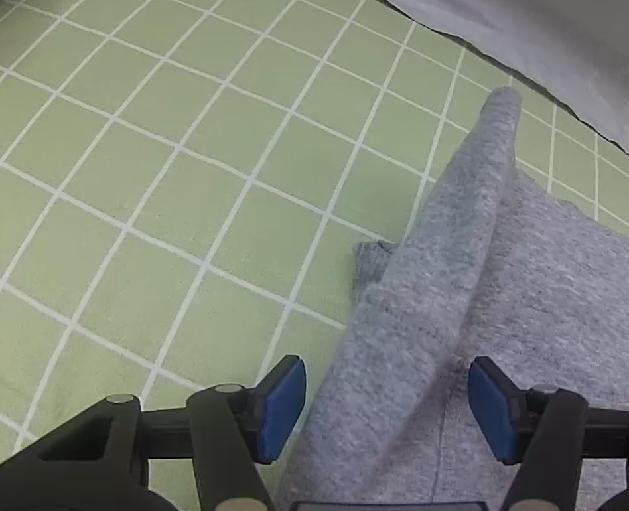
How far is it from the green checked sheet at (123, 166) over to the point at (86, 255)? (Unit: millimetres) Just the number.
46

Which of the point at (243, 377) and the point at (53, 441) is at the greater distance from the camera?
point at (243, 377)

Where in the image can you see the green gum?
not found

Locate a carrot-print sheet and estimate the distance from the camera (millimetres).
carrot-print sheet not visible

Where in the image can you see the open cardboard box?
no open cardboard box visible

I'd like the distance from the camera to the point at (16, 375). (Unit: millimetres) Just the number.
163

